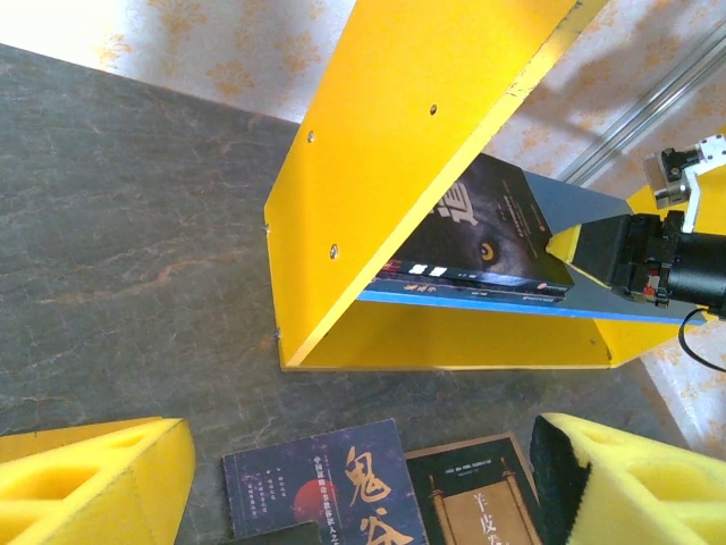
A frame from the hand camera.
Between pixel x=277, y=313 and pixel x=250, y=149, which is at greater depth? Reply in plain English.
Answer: Of pixel x=277, y=313 and pixel x=250, y=149, the one with the larger depth is pixel x=250, y=149.
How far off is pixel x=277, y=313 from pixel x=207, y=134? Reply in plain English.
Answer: Measured in 3D, the distance from pixel x=207, y=134 to pixel x=277, y=313 is 25.6 cm.
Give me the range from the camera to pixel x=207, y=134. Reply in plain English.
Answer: The scene depth at pixel x=207, y=134 is 54.1 cm.
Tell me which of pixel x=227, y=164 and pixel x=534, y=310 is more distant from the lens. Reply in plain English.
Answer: From the camera's viewpoint, the farther of pixel x=227, y=164 and pixel x=534, y=310 is pixel x=227, y=164.
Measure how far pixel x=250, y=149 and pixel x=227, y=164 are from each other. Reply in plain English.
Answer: Pixel x=250, y=149 and pixel x=227, y=164 sit about 4.6 cm from each other.
